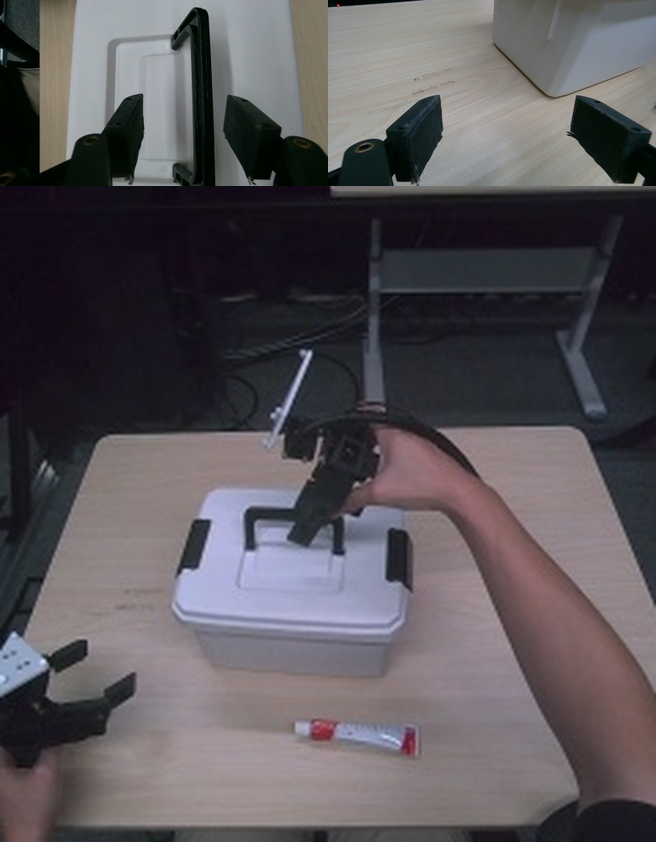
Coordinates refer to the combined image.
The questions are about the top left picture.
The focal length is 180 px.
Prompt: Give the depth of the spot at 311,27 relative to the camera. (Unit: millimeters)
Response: I'd estimate 267 millimeters.

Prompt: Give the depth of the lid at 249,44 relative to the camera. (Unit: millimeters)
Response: I'd estimate 132 millimeters.

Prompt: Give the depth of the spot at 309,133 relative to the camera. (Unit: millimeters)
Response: I'd estimate 250 millimeters.

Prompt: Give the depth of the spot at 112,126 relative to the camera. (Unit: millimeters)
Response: I'd estimate 70 millimeters.

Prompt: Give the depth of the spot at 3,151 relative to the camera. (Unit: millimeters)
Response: I'd estimate 326 millimeters.

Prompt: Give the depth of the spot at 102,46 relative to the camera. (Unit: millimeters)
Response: I'd estimate 153 millimeters.

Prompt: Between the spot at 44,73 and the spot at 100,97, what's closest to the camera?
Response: The spot at 100,97 sits closer.

